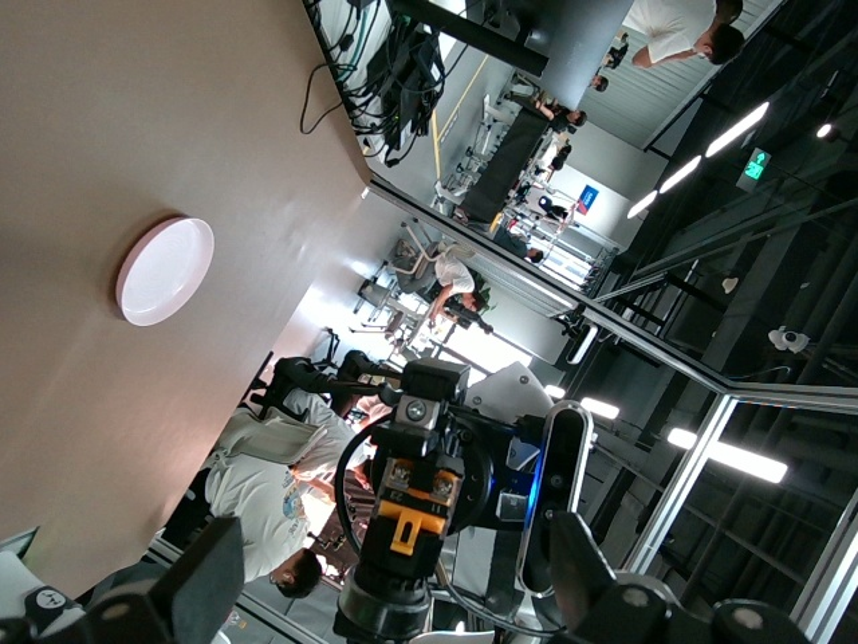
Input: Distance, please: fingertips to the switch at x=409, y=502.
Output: 5.9 inches
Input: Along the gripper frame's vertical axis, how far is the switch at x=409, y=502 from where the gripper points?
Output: down 2.1 inches
